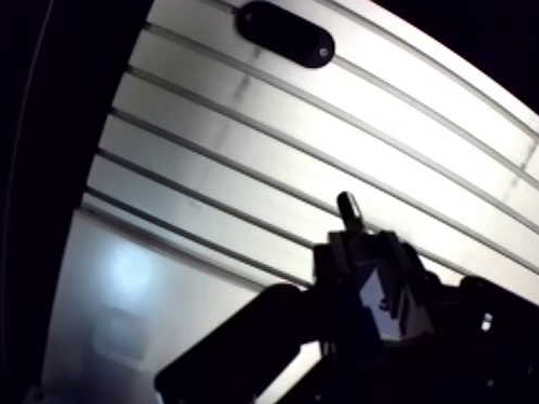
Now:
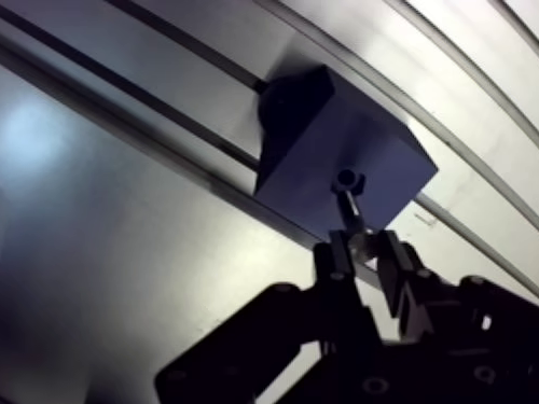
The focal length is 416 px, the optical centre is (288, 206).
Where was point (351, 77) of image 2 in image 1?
hidden
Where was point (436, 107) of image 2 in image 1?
[426, 245]
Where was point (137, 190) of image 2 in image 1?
hidden
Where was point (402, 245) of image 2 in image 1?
on the gripper
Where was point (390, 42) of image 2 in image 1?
[397, 218]
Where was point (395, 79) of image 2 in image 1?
[402, 236]
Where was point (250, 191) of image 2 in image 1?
hidden
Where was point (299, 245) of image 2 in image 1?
hidden
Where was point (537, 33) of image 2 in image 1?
[482, 188]
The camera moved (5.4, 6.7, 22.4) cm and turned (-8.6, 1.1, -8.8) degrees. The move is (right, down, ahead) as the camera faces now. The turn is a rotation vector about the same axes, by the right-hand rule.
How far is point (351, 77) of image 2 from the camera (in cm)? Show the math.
Match in image 1: hidden, so can't triangulate
Estimated depth ≈ 26.0 cm
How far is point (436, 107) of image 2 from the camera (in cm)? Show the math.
Match in image 1: (426, 245)
Lens distortion: too large to triangulate
Estimated depth ≈ 26.9 cm
